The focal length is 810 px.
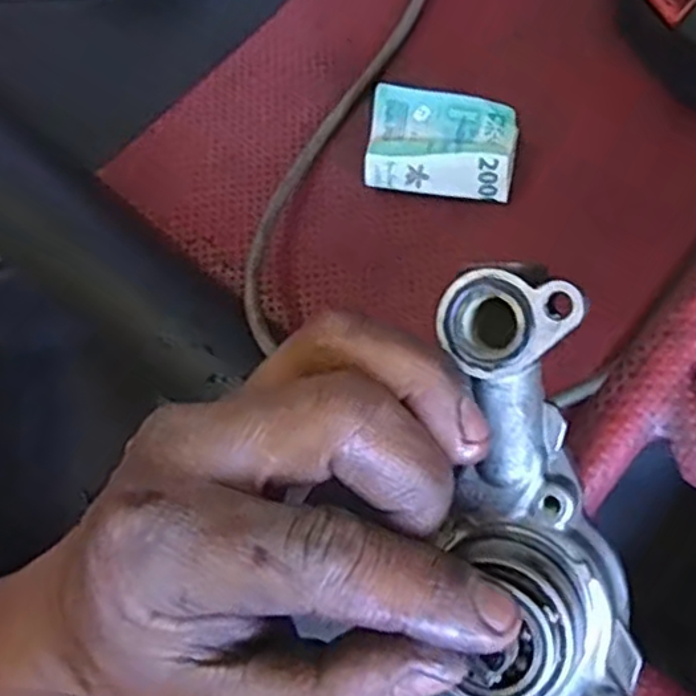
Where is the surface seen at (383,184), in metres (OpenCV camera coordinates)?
(0.019, -0.075, 0.367)

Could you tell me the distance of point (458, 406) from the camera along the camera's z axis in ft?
0.629

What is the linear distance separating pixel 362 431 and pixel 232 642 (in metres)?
0.064

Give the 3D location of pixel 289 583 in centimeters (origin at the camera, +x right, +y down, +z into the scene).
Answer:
(-1.0, 4.8, 17.2)

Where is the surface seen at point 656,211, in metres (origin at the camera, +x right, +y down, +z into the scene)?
(0.141, -0.062, 0.346)

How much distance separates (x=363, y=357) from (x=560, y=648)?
83 mm

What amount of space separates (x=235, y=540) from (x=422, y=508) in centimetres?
4.1

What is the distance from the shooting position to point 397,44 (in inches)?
15.84

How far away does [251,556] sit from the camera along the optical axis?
0.173 m

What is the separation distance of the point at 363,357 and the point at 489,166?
18.7 centimetres

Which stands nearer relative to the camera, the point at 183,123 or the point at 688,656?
the point at 688,656

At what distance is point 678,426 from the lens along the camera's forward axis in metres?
0.238

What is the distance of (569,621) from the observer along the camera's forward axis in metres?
0.189

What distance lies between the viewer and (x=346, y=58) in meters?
0.403

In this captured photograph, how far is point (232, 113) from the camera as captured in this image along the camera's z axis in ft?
1.327

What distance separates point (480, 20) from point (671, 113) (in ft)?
0.357

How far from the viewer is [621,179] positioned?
1.173ft

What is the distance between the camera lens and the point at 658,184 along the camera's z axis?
35.1cm

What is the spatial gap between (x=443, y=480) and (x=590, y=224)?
21.1cm
